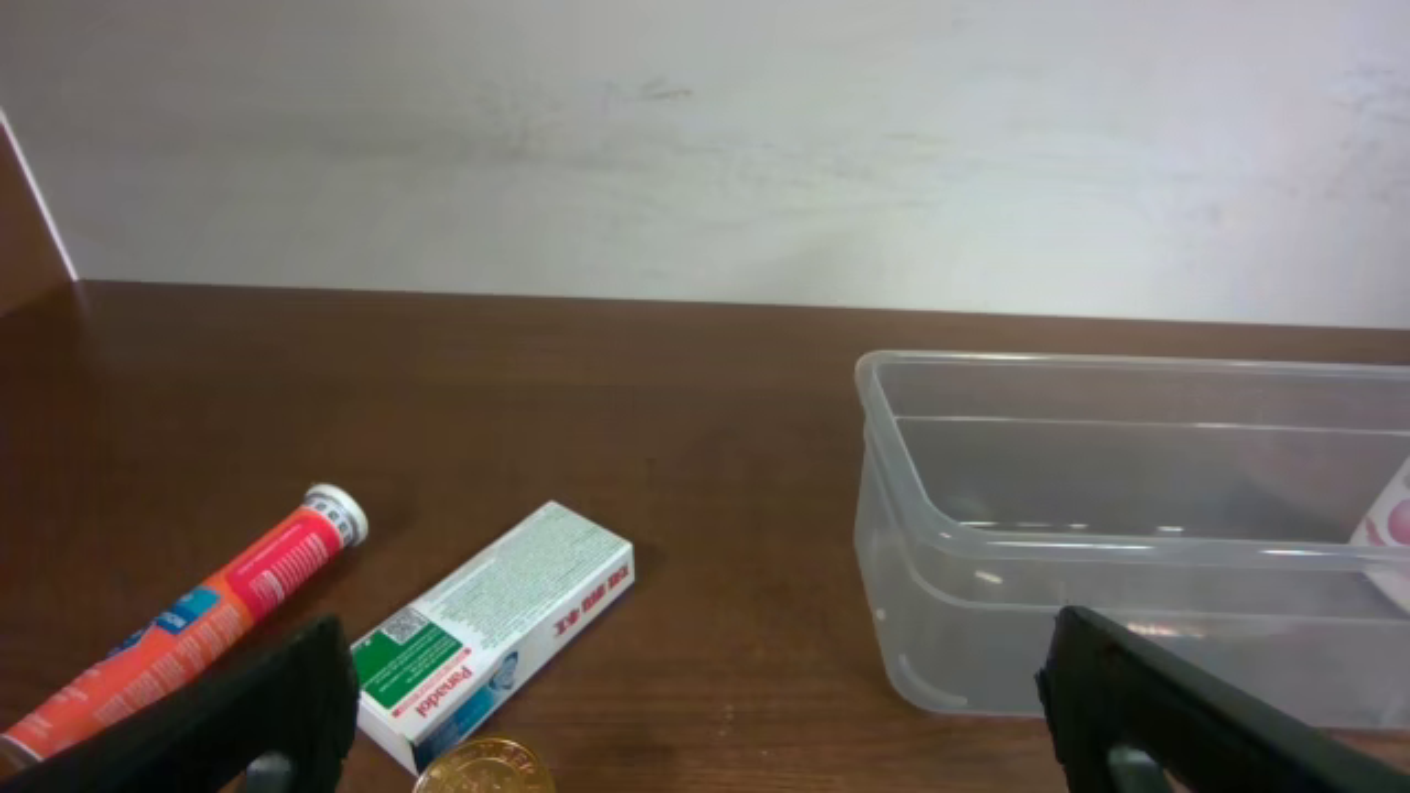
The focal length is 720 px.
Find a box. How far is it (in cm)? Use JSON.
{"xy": [452, 653], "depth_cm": 26.7}
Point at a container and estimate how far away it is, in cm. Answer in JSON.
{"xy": [1148, 487], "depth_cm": 36.3}
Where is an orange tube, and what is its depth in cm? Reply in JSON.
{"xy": [172, 648], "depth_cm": 26.9}
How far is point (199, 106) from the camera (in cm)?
56.4
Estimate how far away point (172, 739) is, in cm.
6.4
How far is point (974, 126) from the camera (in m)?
0.560
